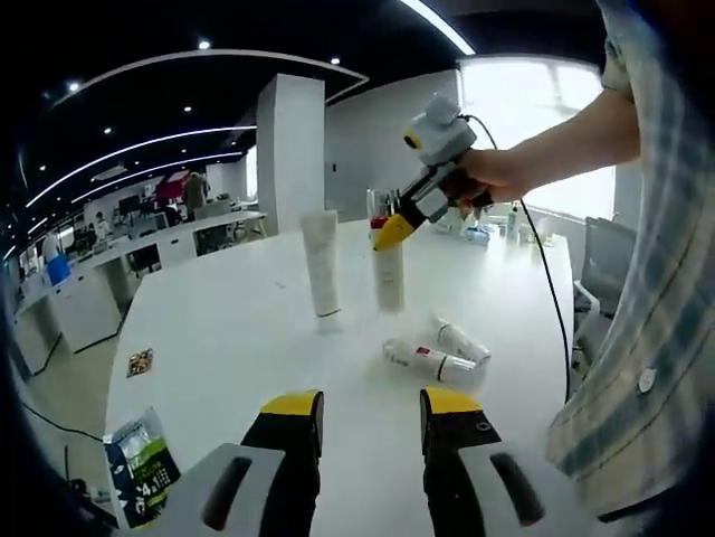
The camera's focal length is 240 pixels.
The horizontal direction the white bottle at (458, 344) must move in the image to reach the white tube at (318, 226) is left.
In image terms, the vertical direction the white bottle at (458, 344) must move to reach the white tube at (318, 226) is up.
